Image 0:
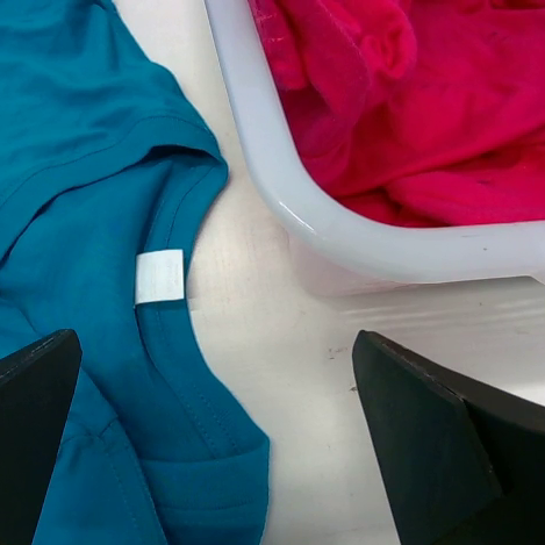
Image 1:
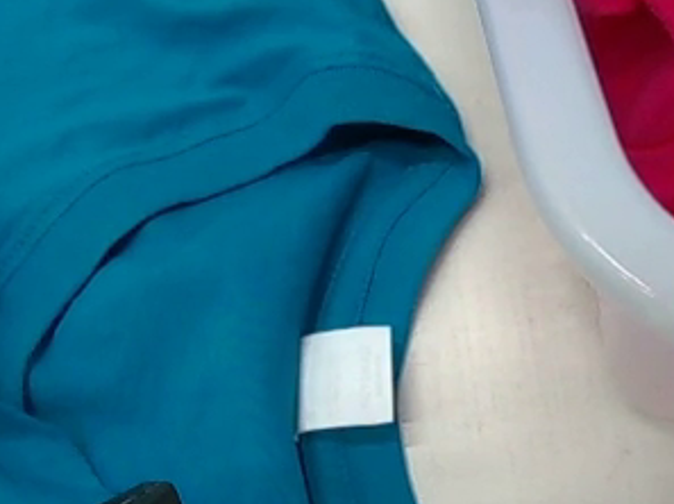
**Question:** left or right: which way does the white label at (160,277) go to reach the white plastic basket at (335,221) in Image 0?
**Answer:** right

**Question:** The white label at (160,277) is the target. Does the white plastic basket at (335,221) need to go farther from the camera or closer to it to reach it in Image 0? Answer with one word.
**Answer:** farther

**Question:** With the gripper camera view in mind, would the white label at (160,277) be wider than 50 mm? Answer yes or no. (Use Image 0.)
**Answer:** no

